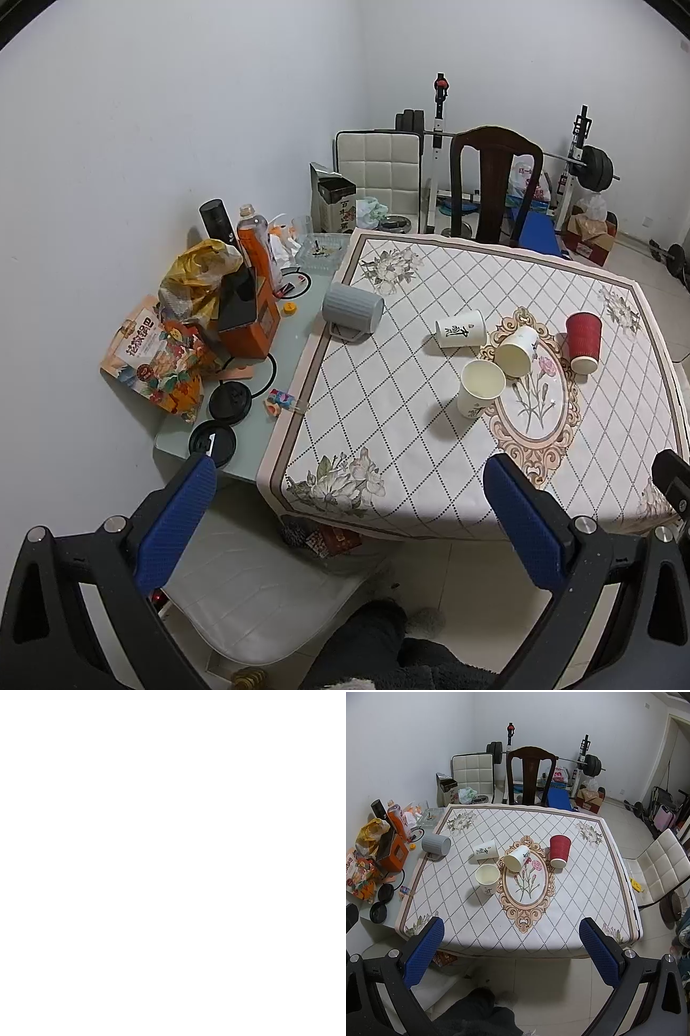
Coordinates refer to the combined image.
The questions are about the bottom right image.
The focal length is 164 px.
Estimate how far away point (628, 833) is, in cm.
190.2
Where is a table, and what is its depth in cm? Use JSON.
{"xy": [565, 909], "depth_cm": 51.7}
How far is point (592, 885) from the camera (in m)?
0.569
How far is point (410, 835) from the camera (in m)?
0.678
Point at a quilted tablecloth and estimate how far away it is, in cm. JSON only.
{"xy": [579, 898], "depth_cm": 54.0}
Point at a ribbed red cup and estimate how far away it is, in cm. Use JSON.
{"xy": [559, 851], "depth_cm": 57.3}
